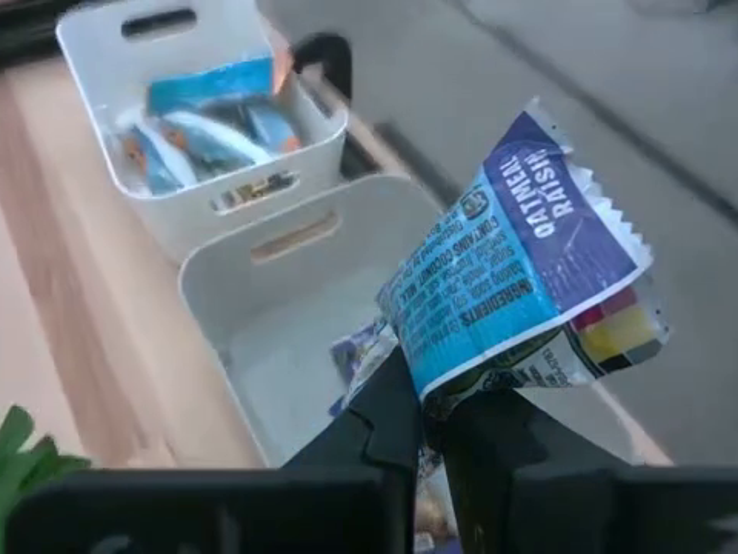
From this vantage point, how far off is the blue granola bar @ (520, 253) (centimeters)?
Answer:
Around 7.5cm
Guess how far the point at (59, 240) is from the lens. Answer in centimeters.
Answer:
Around 34.7cm
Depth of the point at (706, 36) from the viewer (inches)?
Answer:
Around 82.4in
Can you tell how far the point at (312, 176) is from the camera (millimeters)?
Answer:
Around 324mm
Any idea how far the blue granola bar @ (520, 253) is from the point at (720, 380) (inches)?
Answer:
Around 55.7in
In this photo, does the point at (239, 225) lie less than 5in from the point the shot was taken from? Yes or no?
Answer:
No
